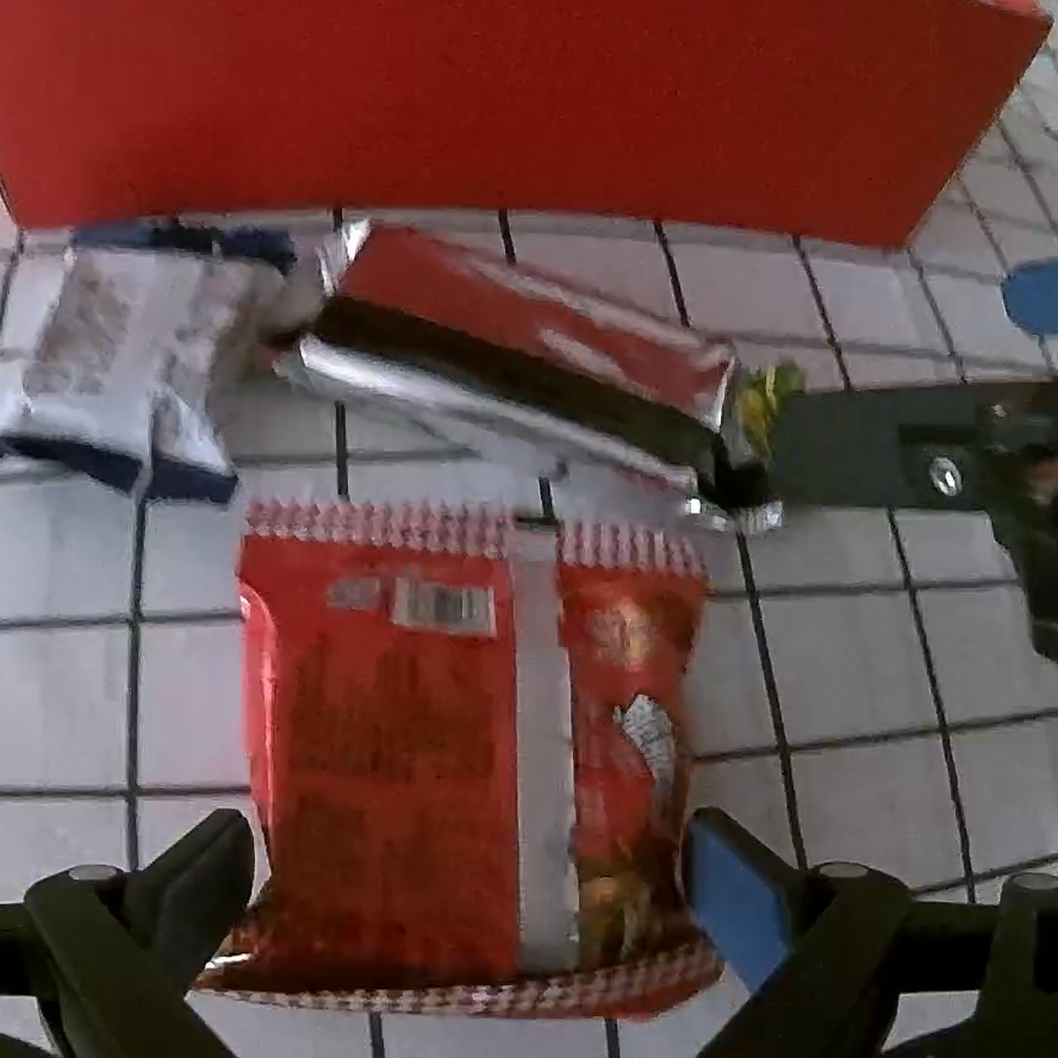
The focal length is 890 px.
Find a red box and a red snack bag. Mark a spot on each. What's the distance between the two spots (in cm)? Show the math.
Red box: pixel (468, 30), depth ≈ 17.4 cm
Red snack bag: pixel (462, 685), depth ≈ 15.1 cm
Offset in the image plane ≈ 14.6 cm
Depth offset = 17.4 - 15.1 = 2.3 cm
Distance = √(offset in the image plane² + depth offset²) = √(14.6² + 2.3²) = 14.8 cm
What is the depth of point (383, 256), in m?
0.21
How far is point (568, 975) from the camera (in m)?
0.13
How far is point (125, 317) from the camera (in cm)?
19.6
